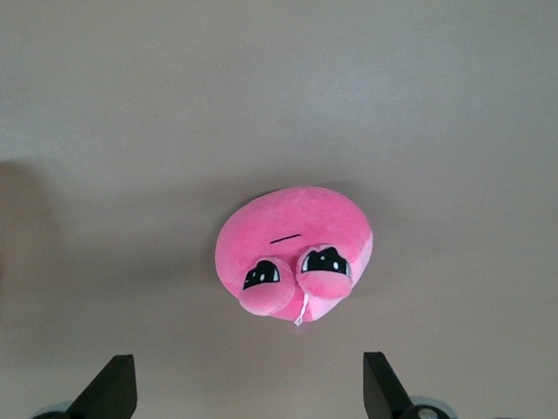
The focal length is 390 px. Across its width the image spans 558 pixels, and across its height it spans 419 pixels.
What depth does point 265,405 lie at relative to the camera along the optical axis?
1.975ft

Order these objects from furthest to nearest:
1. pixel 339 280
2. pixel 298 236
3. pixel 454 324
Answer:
pixel 454 324 > pixel 298 236 > pixel 339 280

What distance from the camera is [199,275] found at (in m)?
0.566

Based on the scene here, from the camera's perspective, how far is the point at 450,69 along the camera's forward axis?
0.492 meters

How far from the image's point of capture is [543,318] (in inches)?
21.58

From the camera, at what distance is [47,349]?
0.604 metres

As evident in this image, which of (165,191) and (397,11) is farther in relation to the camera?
(165,191)

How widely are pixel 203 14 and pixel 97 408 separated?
1.611ft

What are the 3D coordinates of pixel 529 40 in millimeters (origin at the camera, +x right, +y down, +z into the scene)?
(307, -207, 481)

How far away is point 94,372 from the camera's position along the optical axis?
606 mm

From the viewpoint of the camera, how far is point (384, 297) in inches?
21.89

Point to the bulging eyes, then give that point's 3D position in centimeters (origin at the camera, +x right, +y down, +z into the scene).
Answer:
[326,266], at (4.5, 5.5, 37.1)

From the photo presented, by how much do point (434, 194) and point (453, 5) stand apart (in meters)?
0.233

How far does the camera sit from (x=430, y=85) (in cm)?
49.7

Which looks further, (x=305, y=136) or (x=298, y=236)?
(x=305, y=136)

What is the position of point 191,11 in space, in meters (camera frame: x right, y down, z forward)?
(-0.112, -0.251, 0.496)

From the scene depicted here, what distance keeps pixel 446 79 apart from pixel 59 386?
736 millimetres

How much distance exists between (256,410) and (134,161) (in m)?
0.424
